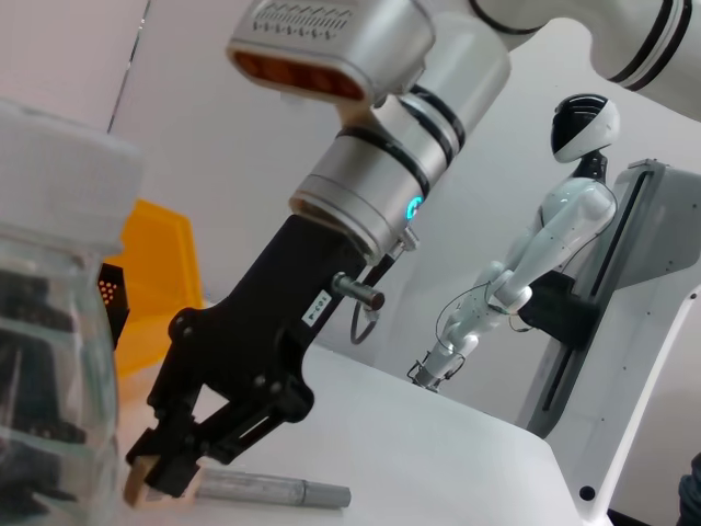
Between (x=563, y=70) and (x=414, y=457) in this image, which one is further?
(x=563, y=70)

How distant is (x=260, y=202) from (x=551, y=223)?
1.257 metres

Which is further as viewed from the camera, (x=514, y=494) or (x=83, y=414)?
(x=514, y=494)

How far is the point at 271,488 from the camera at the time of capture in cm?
38.1

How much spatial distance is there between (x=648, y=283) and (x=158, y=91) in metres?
1.533

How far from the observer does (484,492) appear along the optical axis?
50.9 centimetres

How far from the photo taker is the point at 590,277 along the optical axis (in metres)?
1.985

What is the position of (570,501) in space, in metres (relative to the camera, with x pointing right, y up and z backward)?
(0.187, -0.195, -0.557)

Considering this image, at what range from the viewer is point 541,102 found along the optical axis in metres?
2.426

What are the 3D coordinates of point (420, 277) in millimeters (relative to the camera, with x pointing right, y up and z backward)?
(294, -46, -2551)

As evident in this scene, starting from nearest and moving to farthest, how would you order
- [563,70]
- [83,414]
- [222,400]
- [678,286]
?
[83,414]
[222,400]
[678,286]
[563,70]

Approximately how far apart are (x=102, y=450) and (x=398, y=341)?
247.0 cm

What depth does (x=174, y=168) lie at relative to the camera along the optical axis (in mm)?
809

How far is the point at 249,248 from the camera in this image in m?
0.801

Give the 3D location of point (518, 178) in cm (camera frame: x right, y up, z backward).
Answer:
(64.1, 32.1, -244.9)

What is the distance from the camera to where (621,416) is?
1.883m

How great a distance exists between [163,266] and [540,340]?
2148 millimetres

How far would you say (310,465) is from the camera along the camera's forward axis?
44.7 centimetres

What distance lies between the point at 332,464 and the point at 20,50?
46.7 centimetres

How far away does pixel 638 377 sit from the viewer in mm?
1875

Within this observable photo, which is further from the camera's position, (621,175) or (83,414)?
(621,175)

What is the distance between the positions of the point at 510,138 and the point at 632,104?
0.431 metres

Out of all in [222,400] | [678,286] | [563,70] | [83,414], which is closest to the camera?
[83,414]
